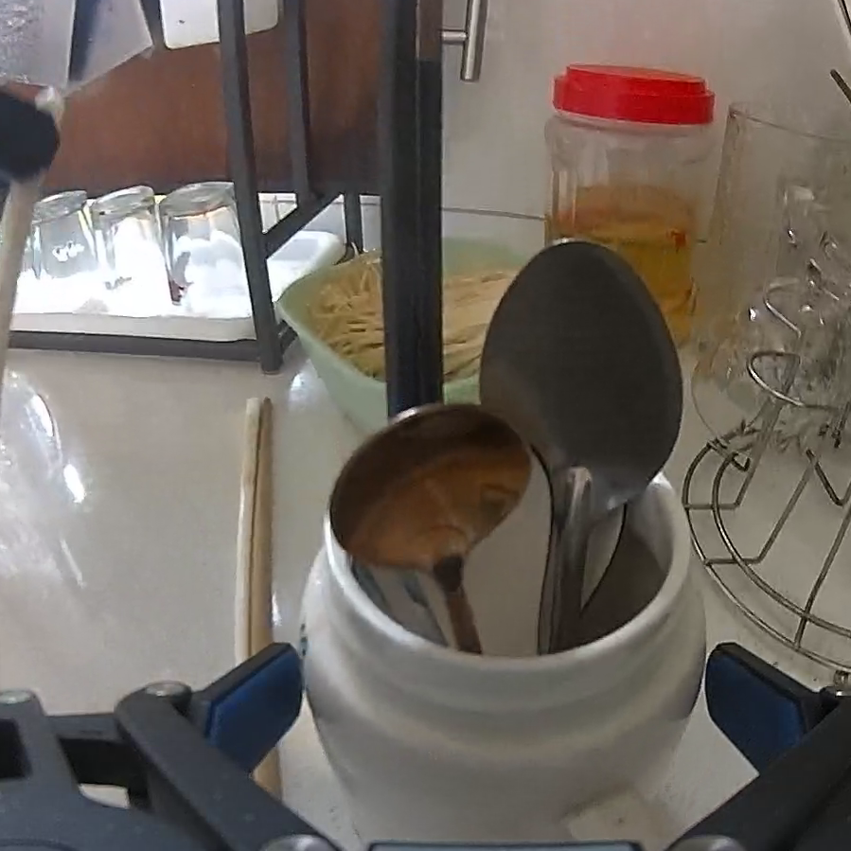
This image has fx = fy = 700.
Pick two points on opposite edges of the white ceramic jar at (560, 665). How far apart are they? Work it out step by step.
Physical size ≈ 6.6 cm
Opposite edges: (309, 700), (705, 645)
Size in the image = √((705 - 309)² + (700 - 645)²) = 400 px
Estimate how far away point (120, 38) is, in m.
0.292
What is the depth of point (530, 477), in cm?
10.6
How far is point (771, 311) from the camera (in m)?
0.277
